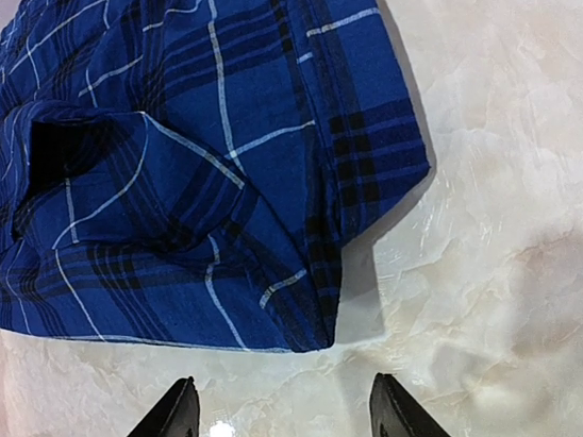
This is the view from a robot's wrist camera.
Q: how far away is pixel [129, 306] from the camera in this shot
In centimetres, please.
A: ~17.6 cm
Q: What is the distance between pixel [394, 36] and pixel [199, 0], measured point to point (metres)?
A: ~0.118 m
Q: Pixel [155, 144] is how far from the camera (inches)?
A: ~7.0 in
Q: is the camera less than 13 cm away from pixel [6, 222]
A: nope
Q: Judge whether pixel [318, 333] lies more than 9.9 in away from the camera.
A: nope
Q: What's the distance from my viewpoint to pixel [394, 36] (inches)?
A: ~6.2 in
